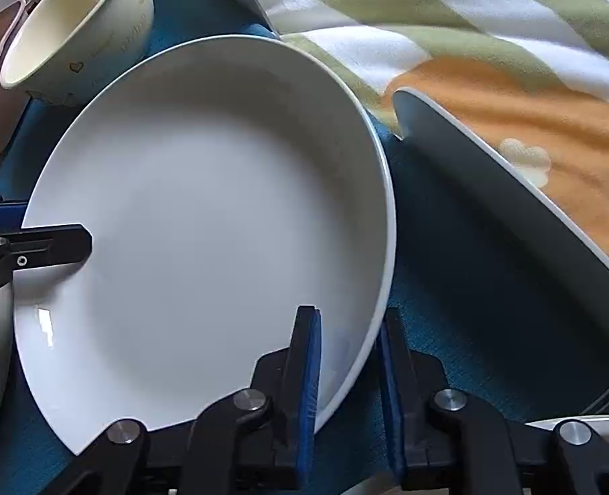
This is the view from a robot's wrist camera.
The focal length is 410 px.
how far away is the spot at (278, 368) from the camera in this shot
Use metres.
0.093 metres

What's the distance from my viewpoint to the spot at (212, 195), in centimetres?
16.3 centimetres

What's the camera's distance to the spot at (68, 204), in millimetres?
178 millimetres

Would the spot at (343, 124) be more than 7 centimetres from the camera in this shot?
Yes

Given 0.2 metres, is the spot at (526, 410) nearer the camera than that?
Yes

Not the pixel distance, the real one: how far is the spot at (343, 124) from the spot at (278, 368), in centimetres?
8.2 centimetres

